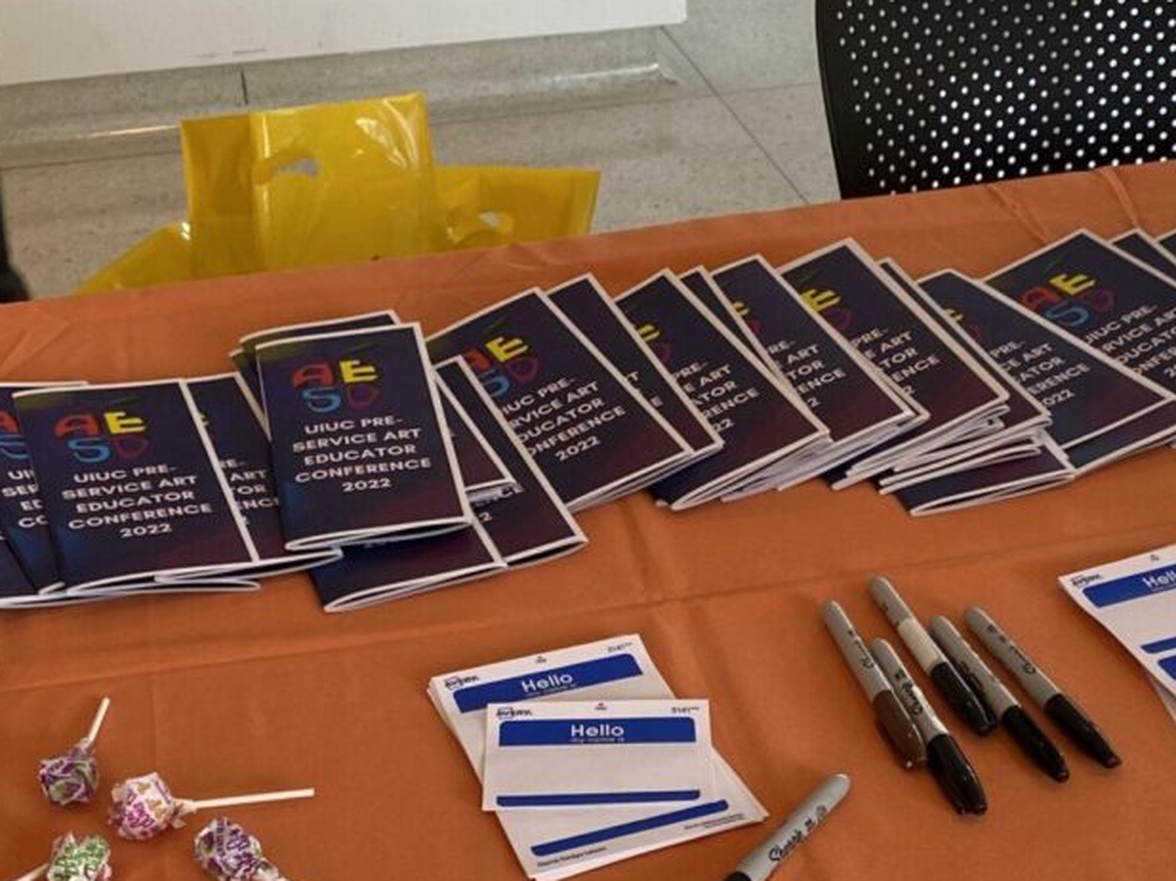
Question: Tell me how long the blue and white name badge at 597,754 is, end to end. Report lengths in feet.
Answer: about 0.3 ft

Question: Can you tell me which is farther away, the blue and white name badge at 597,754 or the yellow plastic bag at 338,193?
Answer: the yellow plastic bag

